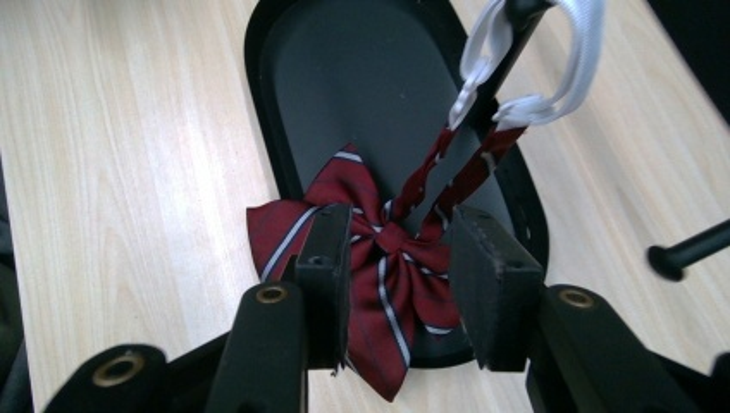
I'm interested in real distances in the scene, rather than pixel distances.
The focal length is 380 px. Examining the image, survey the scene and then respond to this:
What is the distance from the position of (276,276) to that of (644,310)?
0.243 metres

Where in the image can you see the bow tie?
(379,265)

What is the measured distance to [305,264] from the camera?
7.2cm

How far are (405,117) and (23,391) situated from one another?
0.403 metres

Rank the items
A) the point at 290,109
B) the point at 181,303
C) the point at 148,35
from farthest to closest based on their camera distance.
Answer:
the point at 148,35, the point at 290,109, the point at 181,303

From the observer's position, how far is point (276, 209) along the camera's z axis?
23.6cm

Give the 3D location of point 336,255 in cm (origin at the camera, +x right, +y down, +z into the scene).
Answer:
(-0.6, 1.0, 7.6)

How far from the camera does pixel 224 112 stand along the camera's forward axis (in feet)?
0.943

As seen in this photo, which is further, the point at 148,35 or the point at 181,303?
the point at 148,35

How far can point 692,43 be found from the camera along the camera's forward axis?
0.942ft

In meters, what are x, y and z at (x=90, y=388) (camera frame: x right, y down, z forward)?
(-0.038, 0.025, 0.051)

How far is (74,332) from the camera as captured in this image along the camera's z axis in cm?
25.5

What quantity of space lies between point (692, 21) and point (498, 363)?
362mm

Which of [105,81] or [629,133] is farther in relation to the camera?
[105,81]

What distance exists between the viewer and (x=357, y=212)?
0.793 feet

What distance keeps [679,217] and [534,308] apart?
0.267 meters

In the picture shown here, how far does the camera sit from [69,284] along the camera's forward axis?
0.263 metres

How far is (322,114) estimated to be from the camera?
0.282m
